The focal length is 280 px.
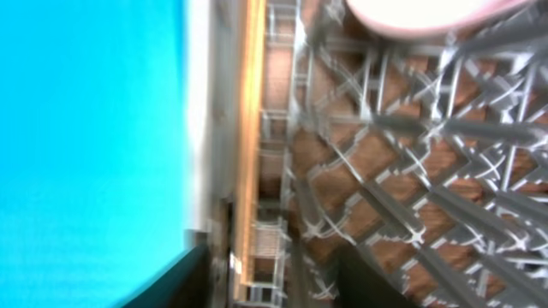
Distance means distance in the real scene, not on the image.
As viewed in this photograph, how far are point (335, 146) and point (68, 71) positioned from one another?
0.210 m

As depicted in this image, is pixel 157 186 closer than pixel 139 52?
No

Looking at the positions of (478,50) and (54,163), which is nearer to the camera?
(478,50)

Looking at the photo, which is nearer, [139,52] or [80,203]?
[139,52]

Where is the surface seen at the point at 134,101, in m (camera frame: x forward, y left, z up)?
(0.212, 0.106, 0.040)

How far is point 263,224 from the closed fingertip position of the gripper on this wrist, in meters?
0.133

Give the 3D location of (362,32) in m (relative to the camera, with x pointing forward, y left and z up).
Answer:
(0.192, -0.063, 0.084)

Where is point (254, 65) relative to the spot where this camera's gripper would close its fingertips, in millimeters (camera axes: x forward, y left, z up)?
(91, 11, 93)

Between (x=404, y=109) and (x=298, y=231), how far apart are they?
125 mm

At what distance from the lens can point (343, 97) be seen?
0.669 ft

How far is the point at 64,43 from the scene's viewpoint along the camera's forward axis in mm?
204

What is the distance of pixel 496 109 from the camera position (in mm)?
201

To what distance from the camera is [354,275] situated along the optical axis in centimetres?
7.8

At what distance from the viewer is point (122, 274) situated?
0.800ft

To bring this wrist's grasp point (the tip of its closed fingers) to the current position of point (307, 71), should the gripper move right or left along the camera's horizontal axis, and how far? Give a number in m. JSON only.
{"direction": "right", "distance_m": 0.026}

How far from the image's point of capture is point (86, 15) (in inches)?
7.86

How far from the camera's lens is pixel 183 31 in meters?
0.201

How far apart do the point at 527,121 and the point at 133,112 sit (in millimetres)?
295

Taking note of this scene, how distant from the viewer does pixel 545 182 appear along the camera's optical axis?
213 mm

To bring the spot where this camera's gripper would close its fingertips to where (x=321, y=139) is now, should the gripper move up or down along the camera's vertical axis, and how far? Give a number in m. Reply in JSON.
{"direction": "up", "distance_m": 0.045}

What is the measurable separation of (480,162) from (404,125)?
0.069 m

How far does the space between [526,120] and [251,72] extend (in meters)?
0.202

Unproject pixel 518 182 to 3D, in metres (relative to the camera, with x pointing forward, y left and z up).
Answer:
(0.215, -0.193, -0.023)

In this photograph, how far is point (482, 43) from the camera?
189mm

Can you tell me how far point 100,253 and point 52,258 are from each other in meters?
0.044
